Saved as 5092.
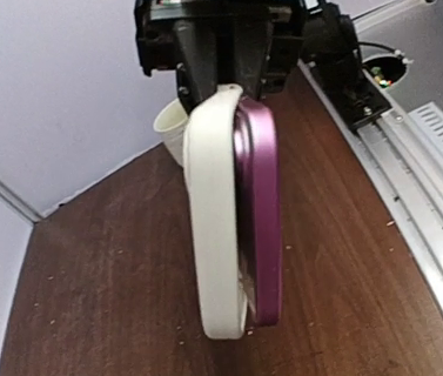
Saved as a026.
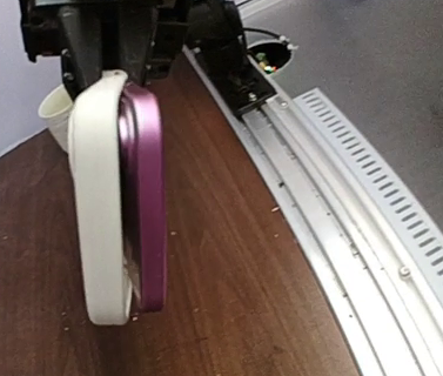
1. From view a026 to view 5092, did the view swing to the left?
yes
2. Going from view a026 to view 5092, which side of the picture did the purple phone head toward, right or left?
right
